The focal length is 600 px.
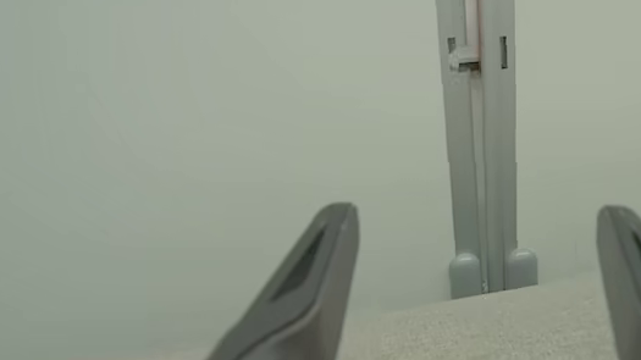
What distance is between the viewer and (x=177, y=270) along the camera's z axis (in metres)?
0.714

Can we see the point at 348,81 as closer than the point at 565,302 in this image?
No

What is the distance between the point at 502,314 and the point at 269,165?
1.163ft

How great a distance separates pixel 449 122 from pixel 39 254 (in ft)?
1.507

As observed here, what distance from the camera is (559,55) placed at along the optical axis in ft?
2.035

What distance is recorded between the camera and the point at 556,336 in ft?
1.115

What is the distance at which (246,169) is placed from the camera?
2.215ft

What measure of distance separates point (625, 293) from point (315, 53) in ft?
1.882

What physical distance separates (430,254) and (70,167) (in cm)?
39.6

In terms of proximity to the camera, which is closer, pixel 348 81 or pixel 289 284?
pixel 289 284

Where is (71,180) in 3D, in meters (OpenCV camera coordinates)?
(-0.247, 0.000, 0.676)

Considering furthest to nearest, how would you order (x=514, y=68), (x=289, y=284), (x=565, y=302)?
(x=514, y=68) → (x=565, y=302) → (x=289, y=284)

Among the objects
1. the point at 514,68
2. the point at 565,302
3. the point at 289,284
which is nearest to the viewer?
the point at 289,284

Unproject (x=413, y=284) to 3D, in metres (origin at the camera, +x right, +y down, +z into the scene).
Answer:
(0.115, 0.129, 0.730)

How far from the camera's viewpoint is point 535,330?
35.4 centimetres

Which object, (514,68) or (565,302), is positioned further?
(514,68)

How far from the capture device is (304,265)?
9.3 cm

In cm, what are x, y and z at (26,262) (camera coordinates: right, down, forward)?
(-30.3, 8.8, 70.7)

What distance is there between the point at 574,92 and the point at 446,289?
288mm

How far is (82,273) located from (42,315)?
0.226 feet

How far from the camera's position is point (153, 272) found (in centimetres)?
71.5

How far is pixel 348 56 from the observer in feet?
2.085

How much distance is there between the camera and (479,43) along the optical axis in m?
0.626
